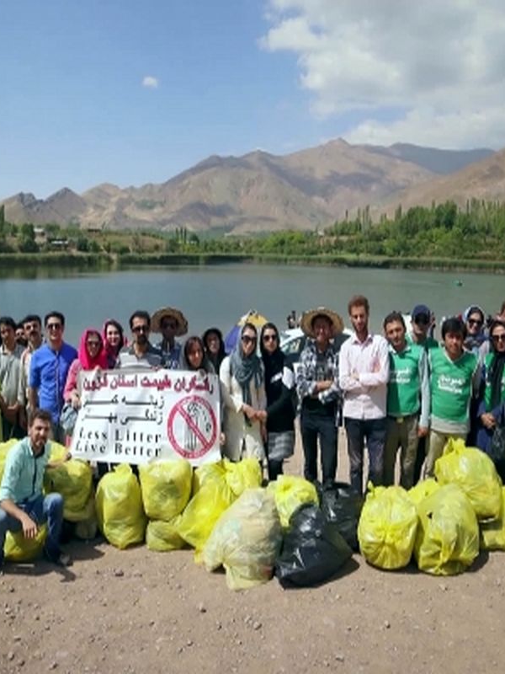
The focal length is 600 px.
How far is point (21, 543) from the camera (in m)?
4.363
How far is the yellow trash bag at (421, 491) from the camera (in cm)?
447.7
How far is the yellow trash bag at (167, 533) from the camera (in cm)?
453.1
